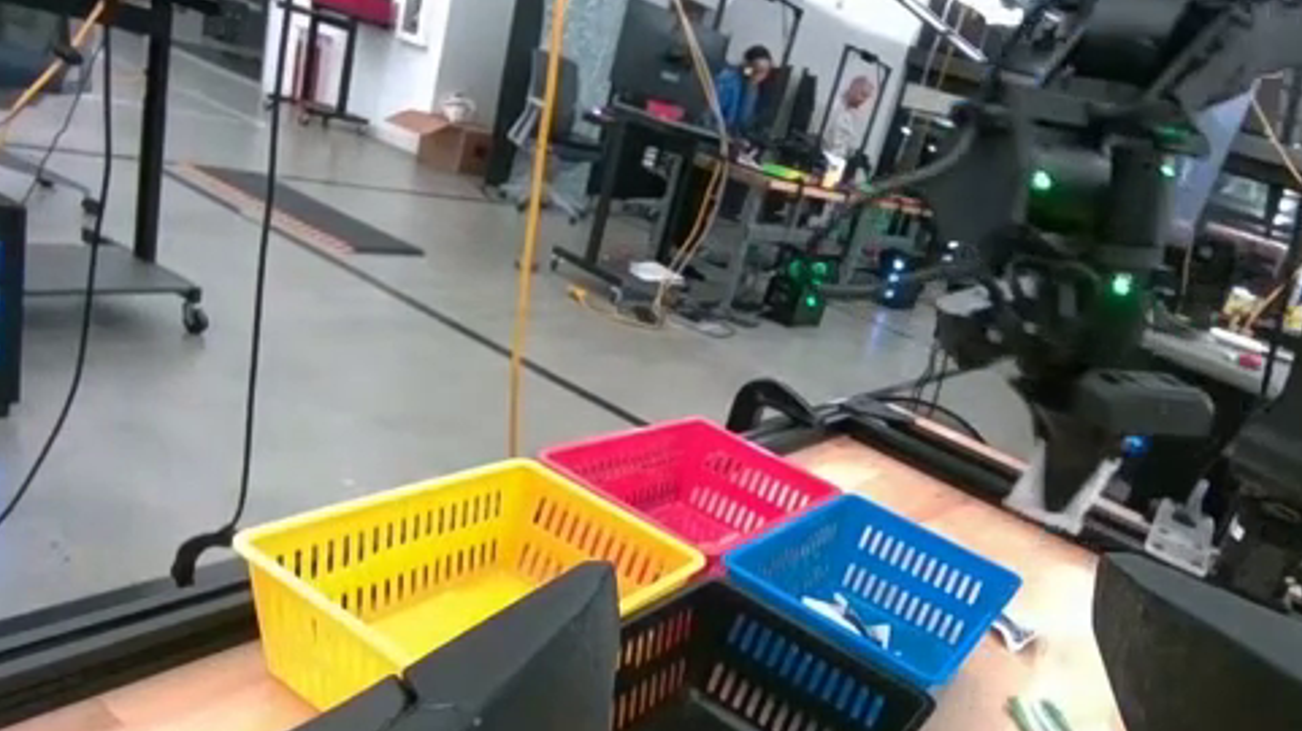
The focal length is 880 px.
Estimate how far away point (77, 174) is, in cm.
294.2
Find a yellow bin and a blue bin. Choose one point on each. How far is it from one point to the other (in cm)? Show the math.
Yellow bin: at (388, 572), depth ≈ 36.1 cm
Blue bin: at (856, 550), depth ≈ 51.5 cm
Difference in the image plane ≈ 20.9 cm
Depth difference = 51.5 - 36.1 = 15.4 cm
Distance = √(difference in the image plane² + depth difference²) = √(20.9² + 15.4²) = 26.0 cm
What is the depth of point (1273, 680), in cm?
7.3
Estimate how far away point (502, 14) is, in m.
4.719
